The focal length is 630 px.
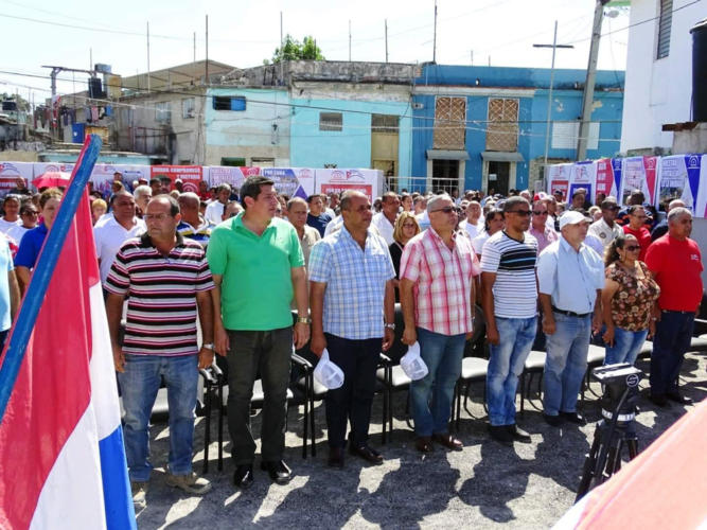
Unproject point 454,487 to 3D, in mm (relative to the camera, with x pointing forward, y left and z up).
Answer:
(4223, -675, -1488)

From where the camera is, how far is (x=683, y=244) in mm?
5863

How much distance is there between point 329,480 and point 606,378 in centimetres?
225

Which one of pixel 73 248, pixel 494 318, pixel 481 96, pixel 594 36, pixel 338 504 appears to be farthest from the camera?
pixel 481 96

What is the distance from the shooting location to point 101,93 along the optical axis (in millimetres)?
34812

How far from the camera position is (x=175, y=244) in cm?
383

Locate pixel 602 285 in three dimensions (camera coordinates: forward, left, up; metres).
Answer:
(5.27, -2.08, -0.17)

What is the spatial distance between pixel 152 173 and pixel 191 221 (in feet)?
43.5

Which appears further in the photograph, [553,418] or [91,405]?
[553,418]

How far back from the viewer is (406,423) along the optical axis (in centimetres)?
540

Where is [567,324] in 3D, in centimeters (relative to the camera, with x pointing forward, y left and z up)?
(516, -175, -49)

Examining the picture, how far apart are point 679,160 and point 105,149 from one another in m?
30.5

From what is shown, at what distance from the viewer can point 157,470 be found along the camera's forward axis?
14.3ft

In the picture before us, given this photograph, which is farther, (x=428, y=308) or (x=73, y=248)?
(x=428, y=308)

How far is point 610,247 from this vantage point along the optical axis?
18.4 ft

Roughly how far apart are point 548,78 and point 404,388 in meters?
28.8

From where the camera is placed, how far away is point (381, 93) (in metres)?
30.2

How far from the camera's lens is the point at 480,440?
5.04 metres

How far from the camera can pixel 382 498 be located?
4.05 meters

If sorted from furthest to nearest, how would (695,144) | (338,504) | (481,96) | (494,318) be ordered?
(481,96) → (695,144) → (494,318) → (338,504)

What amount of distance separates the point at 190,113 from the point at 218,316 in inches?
1154

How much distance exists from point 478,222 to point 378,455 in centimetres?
518

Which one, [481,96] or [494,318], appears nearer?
[494,318]
